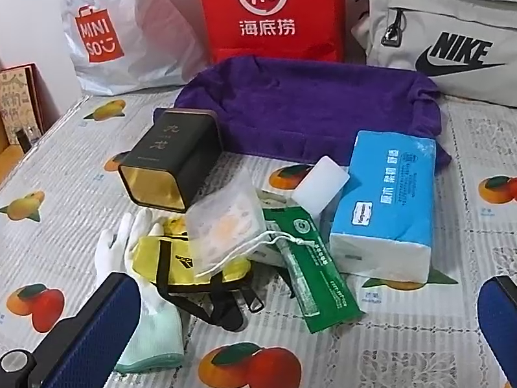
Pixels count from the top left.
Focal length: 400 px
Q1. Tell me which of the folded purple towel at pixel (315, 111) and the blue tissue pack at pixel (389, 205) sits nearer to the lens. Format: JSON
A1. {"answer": "blue tissue pack"}

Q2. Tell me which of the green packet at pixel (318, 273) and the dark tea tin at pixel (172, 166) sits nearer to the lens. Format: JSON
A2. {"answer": "green packet"}

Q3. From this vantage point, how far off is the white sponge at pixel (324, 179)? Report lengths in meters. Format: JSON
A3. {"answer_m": 0.357}

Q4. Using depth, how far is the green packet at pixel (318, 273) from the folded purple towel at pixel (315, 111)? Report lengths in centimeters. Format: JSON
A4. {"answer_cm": 30.1}

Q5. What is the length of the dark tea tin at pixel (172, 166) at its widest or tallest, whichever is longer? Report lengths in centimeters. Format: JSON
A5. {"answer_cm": 13.6}

